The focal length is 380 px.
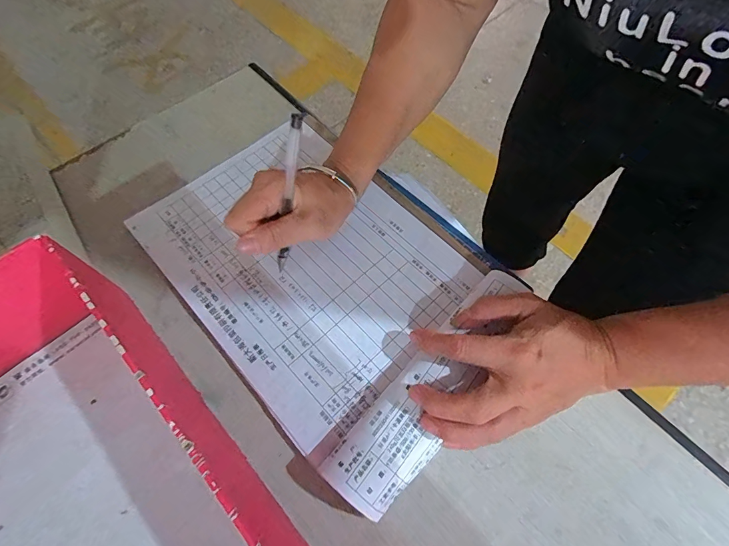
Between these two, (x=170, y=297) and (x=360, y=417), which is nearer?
(x=360, y=417)

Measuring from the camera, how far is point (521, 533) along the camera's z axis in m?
0.269

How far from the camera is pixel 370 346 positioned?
0.317 m

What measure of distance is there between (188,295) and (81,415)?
0.385 feet

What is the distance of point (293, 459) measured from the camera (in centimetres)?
28.6

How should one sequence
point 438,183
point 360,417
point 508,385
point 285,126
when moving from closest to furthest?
point 508,385 < point 360,417 < point 285,126 < point 438,183

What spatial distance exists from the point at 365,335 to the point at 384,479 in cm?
10.9

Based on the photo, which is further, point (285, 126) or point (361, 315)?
point (285, 126)

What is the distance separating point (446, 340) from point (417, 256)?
100 millimetres

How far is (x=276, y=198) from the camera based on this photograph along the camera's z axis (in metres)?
0.295

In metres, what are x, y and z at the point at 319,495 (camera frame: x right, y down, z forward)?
(-0.033, 0.161, 0.275)

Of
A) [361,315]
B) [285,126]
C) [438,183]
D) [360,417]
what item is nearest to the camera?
[360,417]

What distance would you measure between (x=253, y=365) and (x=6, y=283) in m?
0.175

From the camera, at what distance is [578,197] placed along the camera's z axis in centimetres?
58.8

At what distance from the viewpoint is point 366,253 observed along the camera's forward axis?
0.357 metres

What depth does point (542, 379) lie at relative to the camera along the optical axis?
0.854ft

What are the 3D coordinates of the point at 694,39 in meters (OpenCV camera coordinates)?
(0.170, -0.120, 0.195)

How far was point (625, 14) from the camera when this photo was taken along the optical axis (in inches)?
8.18

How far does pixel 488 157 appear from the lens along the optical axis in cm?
132.8

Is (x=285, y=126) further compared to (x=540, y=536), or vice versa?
(x=285, y=126)

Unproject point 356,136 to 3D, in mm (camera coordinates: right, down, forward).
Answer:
(-7, -122, 339)

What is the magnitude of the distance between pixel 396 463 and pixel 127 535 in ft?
0.620

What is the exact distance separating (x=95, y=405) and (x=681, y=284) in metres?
0.609
